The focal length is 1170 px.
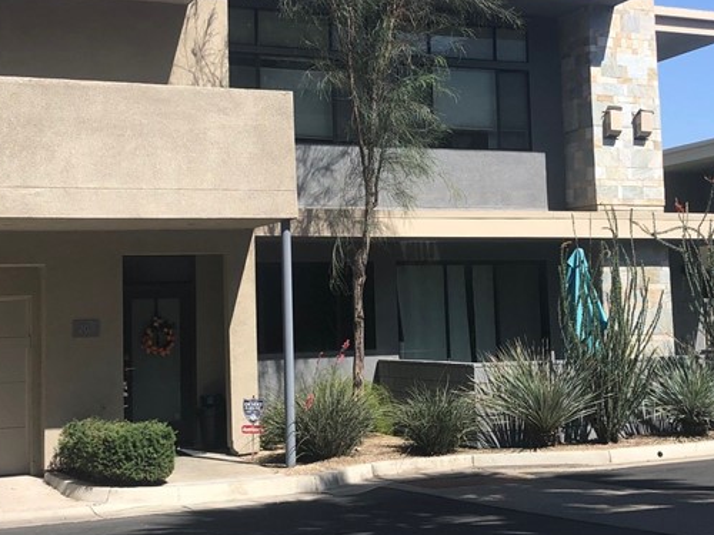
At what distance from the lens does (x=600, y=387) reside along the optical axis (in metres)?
16.4

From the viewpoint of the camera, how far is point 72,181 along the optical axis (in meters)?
13.5

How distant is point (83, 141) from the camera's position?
13544mm

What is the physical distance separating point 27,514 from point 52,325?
3.22m

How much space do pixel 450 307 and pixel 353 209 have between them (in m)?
3.46

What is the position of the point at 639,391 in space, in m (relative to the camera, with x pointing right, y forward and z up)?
(3.94, 16.54, -1.73)

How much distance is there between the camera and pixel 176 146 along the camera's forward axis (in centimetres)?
1411

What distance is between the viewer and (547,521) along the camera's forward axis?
11.1 metres

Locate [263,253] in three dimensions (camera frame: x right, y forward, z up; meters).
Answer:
(-1.53, 19.23, 0.24)

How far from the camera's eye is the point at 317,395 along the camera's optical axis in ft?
51.0

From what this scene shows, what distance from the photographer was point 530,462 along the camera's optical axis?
15061 millimetres

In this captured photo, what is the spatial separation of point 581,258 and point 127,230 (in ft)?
23.3

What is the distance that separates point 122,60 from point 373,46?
3.72 meters

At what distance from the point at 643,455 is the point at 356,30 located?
23.9ft

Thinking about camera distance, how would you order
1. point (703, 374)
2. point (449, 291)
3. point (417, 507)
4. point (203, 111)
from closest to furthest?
point (417, 507)
point (203, 111)
point (703, 374)
point (449, 291)

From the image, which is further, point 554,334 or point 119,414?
point 554,334

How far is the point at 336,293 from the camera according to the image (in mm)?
19775

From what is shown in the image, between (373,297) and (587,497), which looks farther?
(373,297)

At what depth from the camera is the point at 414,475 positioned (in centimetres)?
1452

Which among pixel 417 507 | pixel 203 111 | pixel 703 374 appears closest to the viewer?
pixel 417 507

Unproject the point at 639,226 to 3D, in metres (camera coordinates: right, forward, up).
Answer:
(4.84, 20.20, 0.72)

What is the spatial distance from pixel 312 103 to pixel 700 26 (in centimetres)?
869
